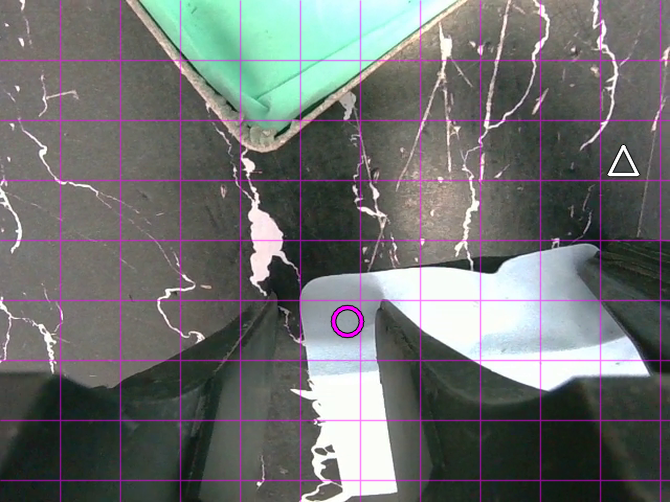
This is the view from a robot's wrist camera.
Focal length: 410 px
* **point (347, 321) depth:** 0.154 metres
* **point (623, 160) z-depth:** 0.128 metres
